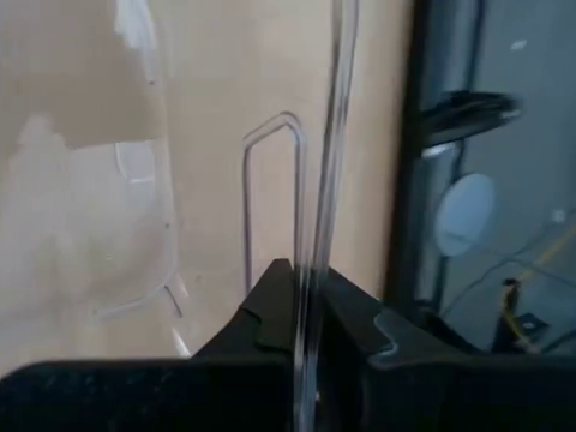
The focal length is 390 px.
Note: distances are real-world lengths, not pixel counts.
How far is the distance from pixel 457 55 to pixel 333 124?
9.5 cm

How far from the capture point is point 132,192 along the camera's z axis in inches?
7.16

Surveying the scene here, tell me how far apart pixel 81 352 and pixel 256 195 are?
4.90 inches

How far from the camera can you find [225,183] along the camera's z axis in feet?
0.678

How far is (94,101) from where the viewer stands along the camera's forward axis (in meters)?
0.162

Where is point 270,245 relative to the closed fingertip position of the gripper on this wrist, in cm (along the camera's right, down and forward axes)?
(-1.3, -0.1, 12.6)

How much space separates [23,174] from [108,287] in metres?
0.068

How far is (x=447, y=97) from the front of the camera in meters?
0.253

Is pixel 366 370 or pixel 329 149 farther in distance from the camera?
pixel 329 149

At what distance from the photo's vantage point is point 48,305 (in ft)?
0.582

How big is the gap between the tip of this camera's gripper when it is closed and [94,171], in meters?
0.115

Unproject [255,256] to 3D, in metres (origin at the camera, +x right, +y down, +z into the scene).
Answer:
(-0.020, 0.024, 0.232)

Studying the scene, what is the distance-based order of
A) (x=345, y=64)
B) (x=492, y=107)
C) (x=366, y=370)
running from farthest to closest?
(x=492, y=107) > (x=345, y=64) > (x=366, y=370)

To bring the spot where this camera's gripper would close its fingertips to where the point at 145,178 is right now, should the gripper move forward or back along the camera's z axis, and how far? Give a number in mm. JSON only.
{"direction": "forward", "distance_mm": 74}

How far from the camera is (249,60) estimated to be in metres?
0.192

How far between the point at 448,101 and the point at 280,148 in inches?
4.59

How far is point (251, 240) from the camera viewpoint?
228 millimetres

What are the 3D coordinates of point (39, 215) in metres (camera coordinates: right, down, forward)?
(-0.110, 0.000, 0.163)

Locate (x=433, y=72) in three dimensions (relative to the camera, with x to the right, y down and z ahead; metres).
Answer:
(0.088, -0.087, 0.244)

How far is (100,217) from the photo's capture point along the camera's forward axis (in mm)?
178

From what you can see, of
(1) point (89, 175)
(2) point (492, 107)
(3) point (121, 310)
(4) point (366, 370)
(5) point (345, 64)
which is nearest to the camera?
(4) point (366, 370)

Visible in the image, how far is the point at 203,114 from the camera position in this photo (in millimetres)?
188

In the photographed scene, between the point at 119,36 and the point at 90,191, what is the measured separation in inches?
2.70

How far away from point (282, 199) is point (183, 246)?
0.209ft

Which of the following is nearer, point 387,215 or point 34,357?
point 34,357

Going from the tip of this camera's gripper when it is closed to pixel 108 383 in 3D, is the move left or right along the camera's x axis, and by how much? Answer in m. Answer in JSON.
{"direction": "left", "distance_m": 0.017}

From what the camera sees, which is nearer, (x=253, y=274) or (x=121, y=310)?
(x=121, y=310)
